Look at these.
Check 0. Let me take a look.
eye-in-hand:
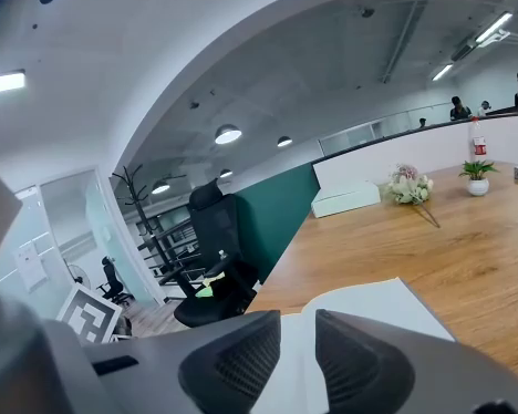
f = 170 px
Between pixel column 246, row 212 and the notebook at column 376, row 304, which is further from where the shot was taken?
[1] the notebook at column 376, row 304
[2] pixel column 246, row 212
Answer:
2
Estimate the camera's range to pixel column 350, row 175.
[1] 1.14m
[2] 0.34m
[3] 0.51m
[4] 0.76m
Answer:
4
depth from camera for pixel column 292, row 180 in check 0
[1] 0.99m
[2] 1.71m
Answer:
1
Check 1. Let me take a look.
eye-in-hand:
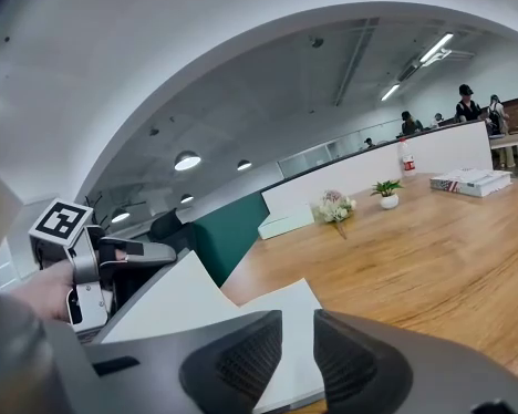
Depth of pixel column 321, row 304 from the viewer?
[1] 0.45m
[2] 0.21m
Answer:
2
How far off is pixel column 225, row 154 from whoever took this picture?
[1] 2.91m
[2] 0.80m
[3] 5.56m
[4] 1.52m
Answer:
3
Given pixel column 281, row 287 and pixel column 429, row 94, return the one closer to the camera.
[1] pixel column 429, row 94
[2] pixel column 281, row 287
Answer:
2
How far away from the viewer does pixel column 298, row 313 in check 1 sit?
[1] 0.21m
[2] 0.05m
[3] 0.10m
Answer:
1
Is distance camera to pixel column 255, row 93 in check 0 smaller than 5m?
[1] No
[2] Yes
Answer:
2
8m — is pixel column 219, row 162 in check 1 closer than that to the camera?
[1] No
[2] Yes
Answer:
2
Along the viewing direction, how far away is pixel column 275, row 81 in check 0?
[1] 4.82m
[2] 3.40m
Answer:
2
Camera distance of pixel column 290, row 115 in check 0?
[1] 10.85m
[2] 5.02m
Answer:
2
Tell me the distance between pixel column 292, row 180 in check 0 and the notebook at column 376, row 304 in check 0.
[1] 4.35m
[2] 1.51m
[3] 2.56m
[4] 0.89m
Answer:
4
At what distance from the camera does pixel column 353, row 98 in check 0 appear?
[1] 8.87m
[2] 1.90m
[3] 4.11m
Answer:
3
